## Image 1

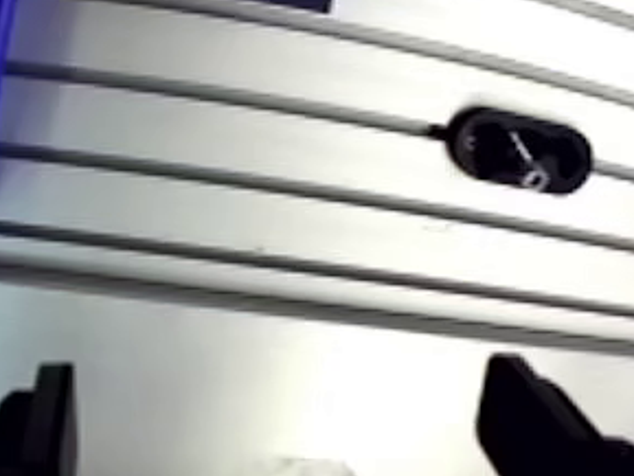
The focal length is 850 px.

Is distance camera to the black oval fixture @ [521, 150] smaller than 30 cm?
no
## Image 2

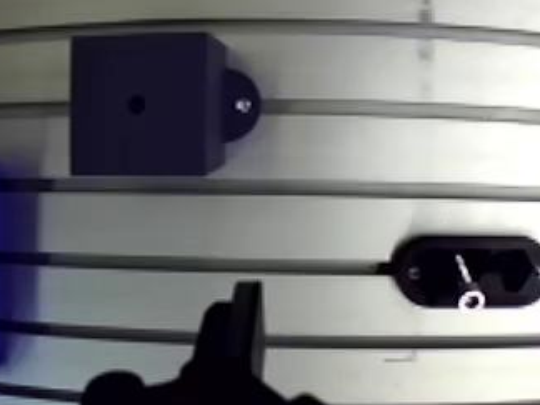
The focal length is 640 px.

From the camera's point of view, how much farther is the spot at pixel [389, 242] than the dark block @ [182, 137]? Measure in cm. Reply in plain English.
Something like 7.1 cm.
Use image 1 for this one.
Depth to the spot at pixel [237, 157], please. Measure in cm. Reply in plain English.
Its depth is about 50.2 cm.
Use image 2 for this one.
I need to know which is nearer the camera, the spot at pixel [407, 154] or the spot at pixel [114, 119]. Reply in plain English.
The closer one is the spot at pixel [114, 119].
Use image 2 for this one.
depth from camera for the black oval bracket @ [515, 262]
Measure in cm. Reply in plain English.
It's 36.8 cm away.
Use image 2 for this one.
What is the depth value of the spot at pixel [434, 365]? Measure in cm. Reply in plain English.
Roughly 40.6 cm from the viewpoint.
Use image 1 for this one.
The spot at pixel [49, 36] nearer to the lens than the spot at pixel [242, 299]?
yes
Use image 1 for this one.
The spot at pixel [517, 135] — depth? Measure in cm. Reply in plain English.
It's roughly 51.9 cm from the lens.
